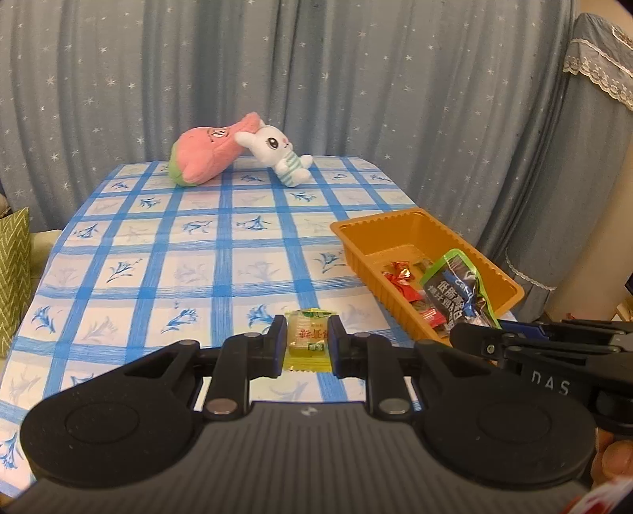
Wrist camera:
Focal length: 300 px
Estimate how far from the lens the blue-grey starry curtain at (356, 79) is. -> around 83.1 cm
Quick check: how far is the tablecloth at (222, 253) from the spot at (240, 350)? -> around 41.5 cm
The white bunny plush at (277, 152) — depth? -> around 62.9 cm
